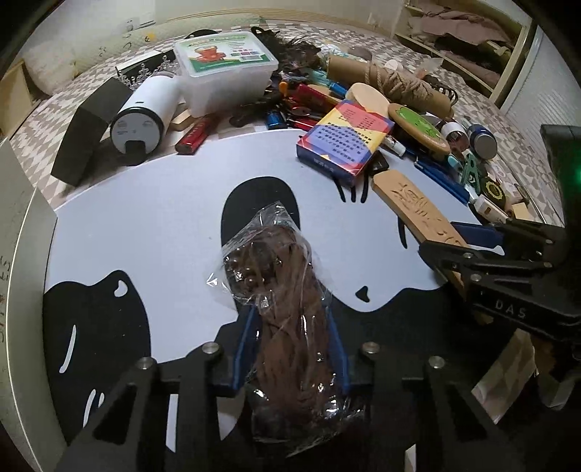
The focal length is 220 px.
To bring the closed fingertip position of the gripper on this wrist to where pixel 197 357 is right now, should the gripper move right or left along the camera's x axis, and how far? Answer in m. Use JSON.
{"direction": "left", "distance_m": 0.034}

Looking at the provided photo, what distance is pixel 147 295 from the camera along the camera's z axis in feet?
0.40

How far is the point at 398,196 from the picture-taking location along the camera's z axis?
173 millimetres

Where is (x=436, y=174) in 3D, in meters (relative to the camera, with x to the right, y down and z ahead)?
(0.170, -0.085, 0.205)

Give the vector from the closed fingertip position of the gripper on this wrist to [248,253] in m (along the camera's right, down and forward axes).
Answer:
(-0.024, -0.032, 0.005)

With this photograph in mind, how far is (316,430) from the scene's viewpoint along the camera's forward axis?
85mm

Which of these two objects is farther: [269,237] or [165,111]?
[165,111]

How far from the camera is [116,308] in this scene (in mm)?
114

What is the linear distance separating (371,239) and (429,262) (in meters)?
0.05

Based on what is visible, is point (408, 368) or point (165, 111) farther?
point (165, 111)

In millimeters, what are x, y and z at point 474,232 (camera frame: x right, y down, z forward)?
(187, -16, 165)

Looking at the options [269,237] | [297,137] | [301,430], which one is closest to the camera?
[301,430]

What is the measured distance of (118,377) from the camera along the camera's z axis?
9.1 cm

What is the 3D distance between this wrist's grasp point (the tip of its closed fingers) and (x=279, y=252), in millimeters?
33

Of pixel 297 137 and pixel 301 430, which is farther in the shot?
pixel 297 137

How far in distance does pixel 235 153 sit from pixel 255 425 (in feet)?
0.69

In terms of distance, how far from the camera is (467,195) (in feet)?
0.64

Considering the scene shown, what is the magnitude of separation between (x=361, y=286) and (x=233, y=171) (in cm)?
13.7

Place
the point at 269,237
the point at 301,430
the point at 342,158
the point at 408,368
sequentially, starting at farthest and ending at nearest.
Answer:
the point at 342,158, the point at 269,237, the point at 301,430, the point at 408,368

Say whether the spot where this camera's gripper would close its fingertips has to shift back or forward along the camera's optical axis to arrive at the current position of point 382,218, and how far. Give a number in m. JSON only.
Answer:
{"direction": "forward", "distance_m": 0.038}

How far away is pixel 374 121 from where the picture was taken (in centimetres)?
18.0

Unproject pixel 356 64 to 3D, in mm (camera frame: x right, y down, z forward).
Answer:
(93, -255, 219)

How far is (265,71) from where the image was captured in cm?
18.0

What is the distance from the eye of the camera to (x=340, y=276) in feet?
0.46

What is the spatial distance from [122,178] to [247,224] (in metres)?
0.15

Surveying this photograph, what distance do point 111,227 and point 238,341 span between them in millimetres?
152

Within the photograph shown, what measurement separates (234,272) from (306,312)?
0.05 metres
